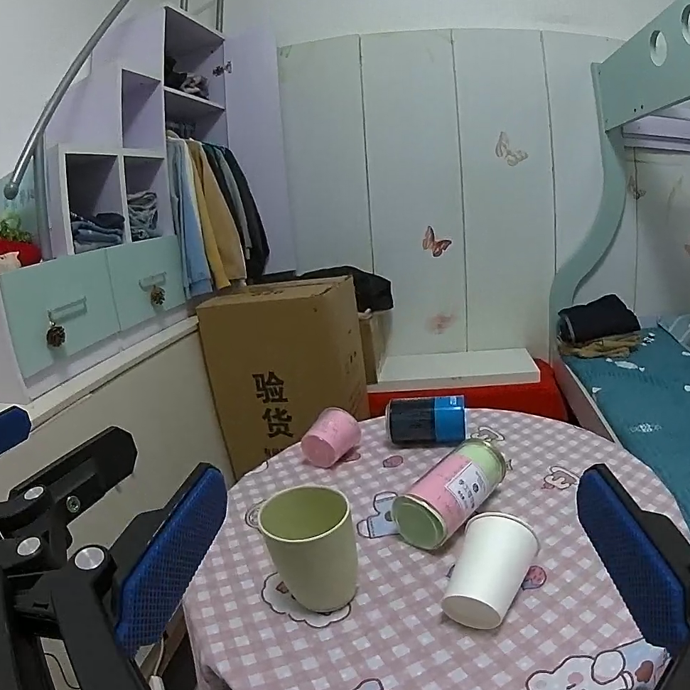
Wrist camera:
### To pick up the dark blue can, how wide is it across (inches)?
3 in

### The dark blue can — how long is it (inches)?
4 in

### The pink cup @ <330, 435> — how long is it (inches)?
4 in

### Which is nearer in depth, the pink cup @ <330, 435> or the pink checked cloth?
The pink checked cloth

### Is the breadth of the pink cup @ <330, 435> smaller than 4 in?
Yes

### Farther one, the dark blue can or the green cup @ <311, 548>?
The dark blue can

